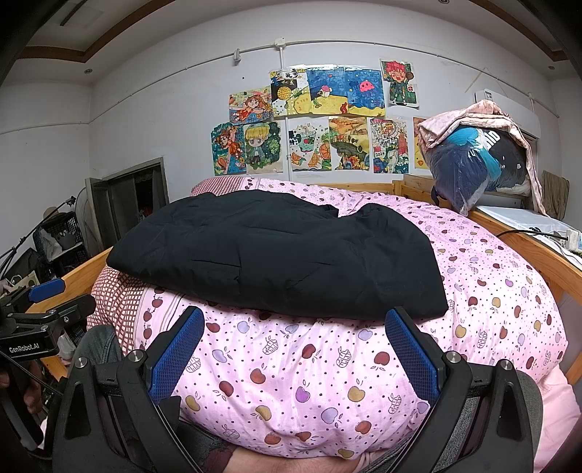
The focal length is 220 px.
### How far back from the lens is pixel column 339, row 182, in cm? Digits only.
139.4

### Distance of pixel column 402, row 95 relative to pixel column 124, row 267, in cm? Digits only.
165.1

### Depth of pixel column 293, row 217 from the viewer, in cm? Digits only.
32.9

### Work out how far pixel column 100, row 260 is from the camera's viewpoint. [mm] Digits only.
423

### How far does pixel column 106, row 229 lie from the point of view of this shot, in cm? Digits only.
166.7

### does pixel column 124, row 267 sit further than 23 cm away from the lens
yes

